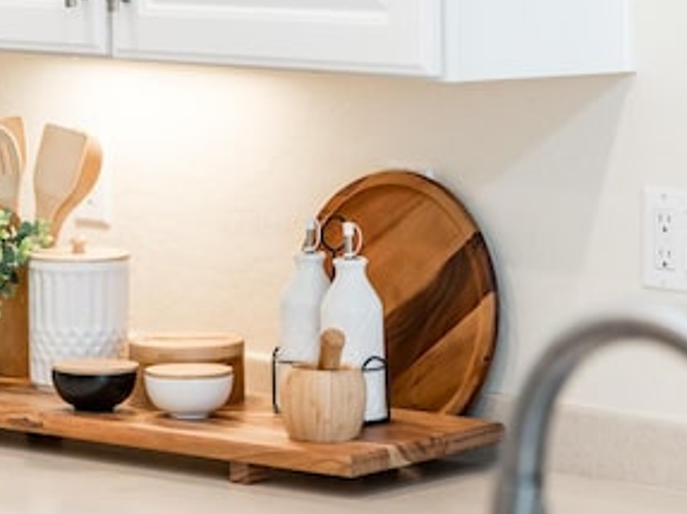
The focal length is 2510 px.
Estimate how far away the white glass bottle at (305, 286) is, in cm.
279.9
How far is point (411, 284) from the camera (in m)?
2.848
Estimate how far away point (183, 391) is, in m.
2.803
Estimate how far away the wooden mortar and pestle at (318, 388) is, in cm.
264.9
